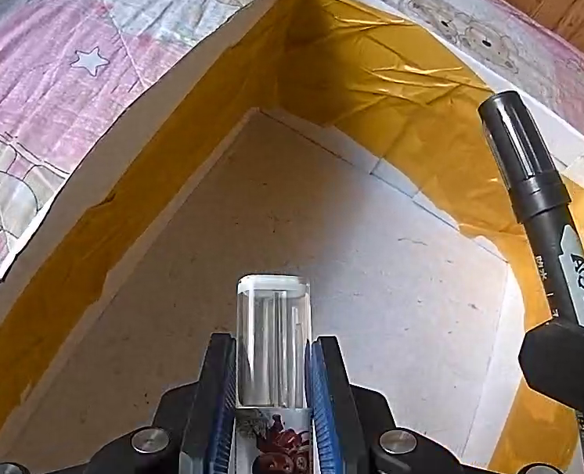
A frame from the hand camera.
At what distance from the camera does the white foam box at pixel (351, 258) appear? Reply in plain English.

It's roughly 29.5 cm from the lens.

At what distance from the camera does pixel (304, 189) appear? Reply in plain English.

It's roughly 30.8 cm from the lens.

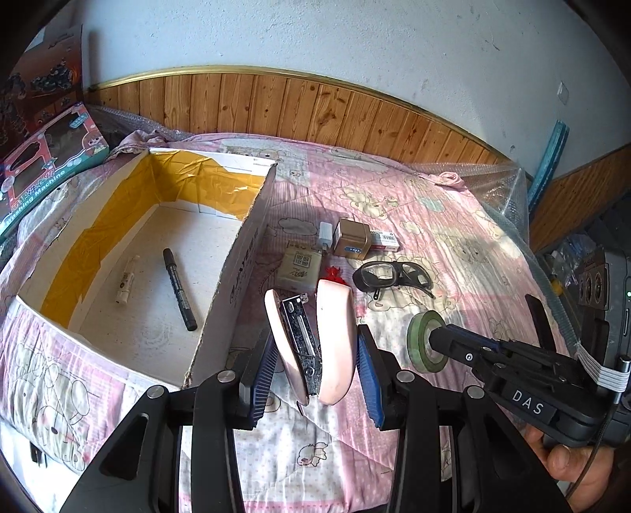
At what distance from the camera does pixel (452, 250) appear? Reply in plain English.

It's roughly 49.5 cm from the lens.

At what distance from the camera does the pink stapler at pixel (311, 339) appear? Reply in plain English.

It's roughly 10.6 cm from the lens.

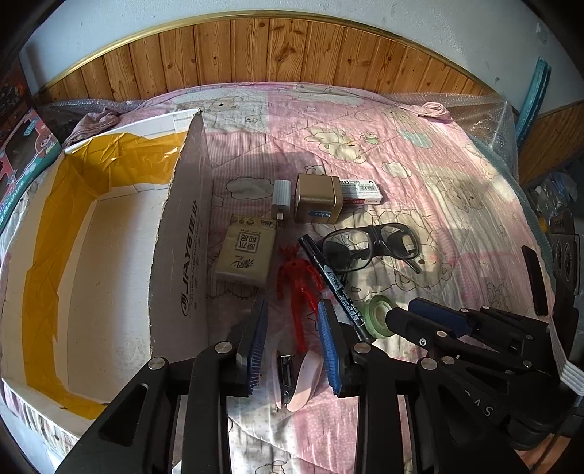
At what distance from the camera does the red toy at pixel (298, 283) appear? Reply in plain English.

It's roughly 23.3 cm from the lens.

At what distance from the camera does pixel (376, 253) appear? Reply in plain English.

It's roughly 26.8 cm from the lens.

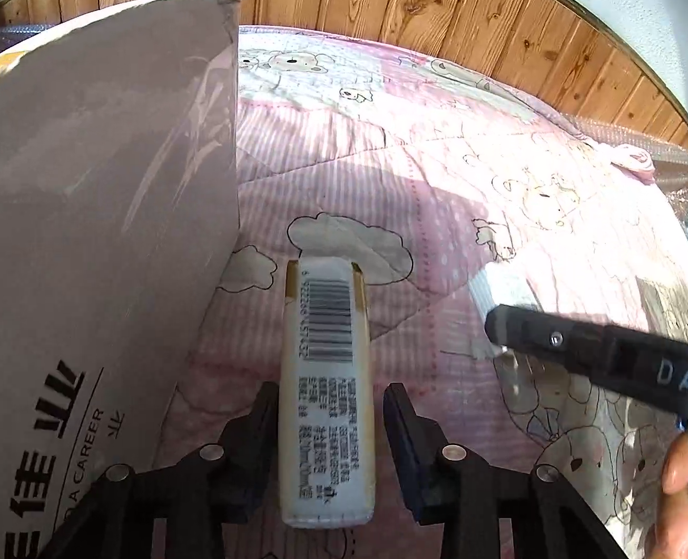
At what distance from the camera does the yellow-and-white tissue pack at pixel (326, 398) appear? Reply in plain English.

It's roughly 7.9 cm from the lens.

At what distance from the camera does pixel (381, 104) appear? Reply in plain English.

It's roughly 28.4 cm from the lens.

